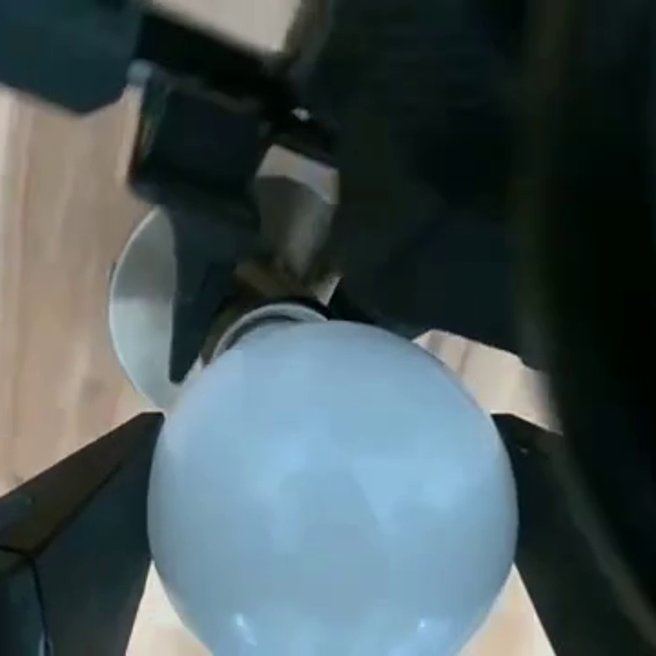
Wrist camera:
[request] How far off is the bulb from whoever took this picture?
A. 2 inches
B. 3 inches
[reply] B
